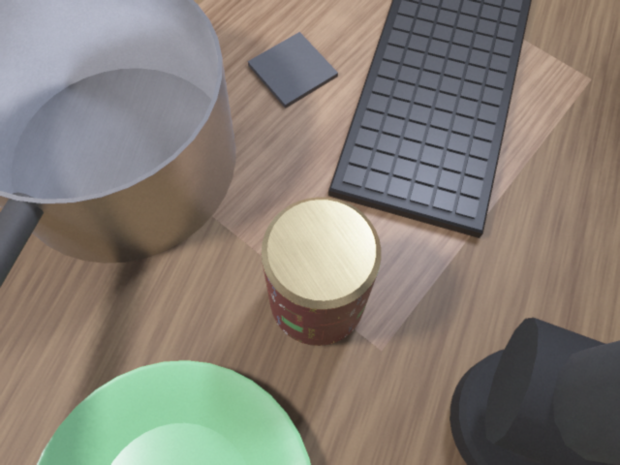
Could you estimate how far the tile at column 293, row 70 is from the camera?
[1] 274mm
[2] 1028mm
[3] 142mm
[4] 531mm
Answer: 4
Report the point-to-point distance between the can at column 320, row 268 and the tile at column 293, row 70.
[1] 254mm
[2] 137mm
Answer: 1
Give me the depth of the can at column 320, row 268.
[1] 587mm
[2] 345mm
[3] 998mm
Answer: 2
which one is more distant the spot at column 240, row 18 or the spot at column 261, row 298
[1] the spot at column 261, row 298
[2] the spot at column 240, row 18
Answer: 2
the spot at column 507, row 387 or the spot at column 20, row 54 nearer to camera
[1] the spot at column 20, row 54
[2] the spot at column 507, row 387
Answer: 2
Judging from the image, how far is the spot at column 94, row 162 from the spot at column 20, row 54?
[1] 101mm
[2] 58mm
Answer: 1
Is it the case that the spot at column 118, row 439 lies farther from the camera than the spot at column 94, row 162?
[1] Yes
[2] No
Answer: 2
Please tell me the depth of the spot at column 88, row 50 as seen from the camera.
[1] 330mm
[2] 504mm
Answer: 2
